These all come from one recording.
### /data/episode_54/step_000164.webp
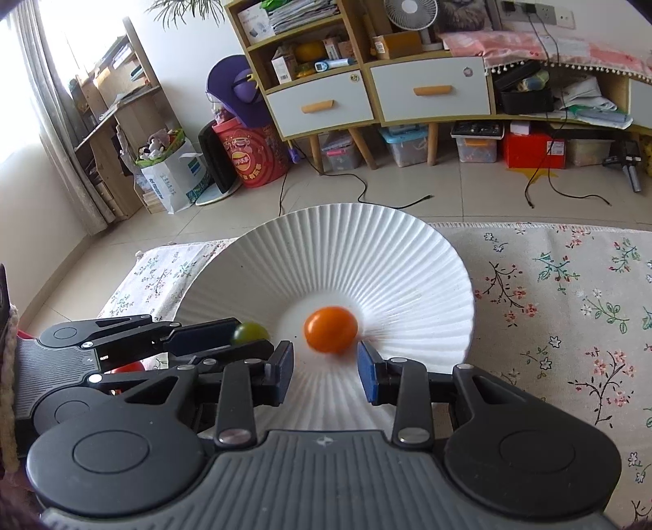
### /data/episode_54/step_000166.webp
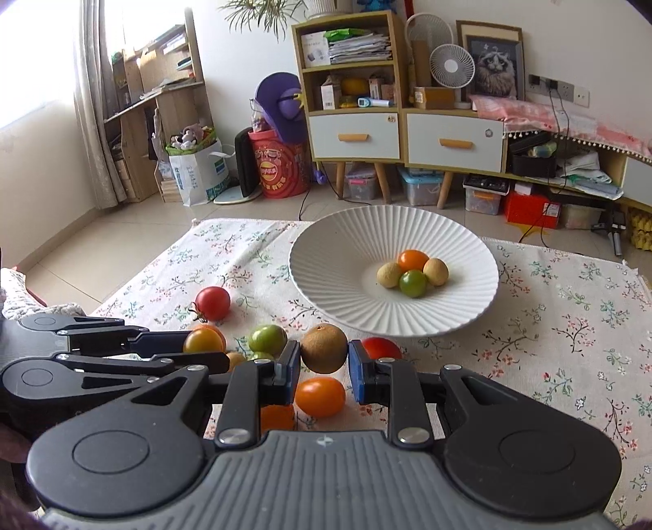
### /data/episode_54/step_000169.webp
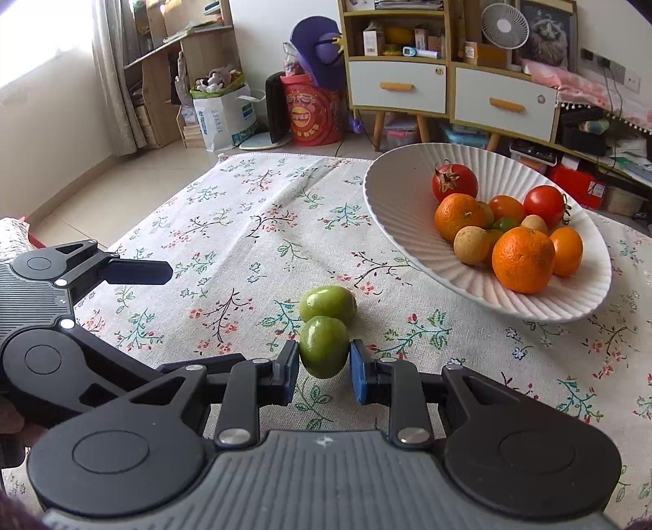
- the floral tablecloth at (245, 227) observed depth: 28.1 centimetres
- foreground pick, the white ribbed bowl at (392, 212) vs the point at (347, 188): The white ribbed bowl at (392, 212)
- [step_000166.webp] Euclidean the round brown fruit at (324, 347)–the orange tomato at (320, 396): 8.2 centimetres
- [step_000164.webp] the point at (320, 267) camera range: 24.6 centimetres
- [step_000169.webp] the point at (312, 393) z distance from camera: 15.9 centimetres
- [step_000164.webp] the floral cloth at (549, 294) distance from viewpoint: 17.5 centimetres
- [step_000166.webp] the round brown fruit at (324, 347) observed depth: 13.2 centimetres
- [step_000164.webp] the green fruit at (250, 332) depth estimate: 18.4 centimetres
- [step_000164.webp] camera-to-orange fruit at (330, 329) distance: 18.9 centimetres
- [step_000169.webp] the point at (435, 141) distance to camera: 104.5 centimetres
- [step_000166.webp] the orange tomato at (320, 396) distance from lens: 19.6 centimetres
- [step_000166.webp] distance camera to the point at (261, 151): 129.7 centimetres
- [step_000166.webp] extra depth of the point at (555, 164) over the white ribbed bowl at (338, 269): 47.2 centimetres
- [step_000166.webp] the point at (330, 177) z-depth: 130.1 centimetres
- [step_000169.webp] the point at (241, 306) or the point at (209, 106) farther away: The point at (209, 106)
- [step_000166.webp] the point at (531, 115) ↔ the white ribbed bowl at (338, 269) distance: 100.2 centimetres
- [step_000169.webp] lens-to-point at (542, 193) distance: 19.2 centimetres
